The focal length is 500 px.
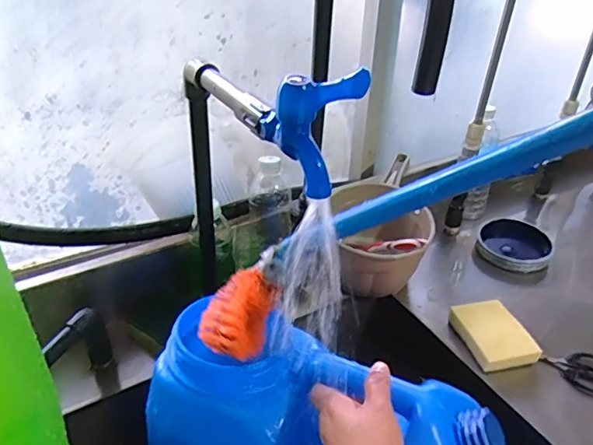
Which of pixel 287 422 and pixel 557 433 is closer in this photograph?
pixel 287 422

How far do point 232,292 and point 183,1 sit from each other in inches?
16.61

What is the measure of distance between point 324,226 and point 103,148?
0.46m

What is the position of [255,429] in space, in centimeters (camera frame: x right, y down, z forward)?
(-3.6, 18.1, 44.2)

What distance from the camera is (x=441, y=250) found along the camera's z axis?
35.33 inches

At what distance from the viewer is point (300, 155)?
14.85 inches

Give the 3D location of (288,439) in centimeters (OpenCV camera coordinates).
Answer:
(-0.7, 18.9, 44.0)

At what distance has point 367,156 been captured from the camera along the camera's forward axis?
92.2cm

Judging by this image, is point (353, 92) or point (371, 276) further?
point (371, 276)

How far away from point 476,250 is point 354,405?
1.709ft

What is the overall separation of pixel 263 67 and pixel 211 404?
523mm

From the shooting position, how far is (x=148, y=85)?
2.319ft

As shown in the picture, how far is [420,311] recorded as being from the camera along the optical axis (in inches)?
28.92

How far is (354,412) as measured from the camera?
0.39m

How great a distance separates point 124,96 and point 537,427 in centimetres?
67.0

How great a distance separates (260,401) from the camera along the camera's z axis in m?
0.45

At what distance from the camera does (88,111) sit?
68.5 centimetres

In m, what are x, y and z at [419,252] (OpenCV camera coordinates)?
(0.166, 0.041, 0.683)

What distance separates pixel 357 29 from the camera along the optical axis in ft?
2.81

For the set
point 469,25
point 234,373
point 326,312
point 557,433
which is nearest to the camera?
point 326,312

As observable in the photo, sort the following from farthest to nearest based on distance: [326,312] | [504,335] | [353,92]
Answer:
1. [504,335]
2. [326,312]
3. [353,92]

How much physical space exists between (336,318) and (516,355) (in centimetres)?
34.2
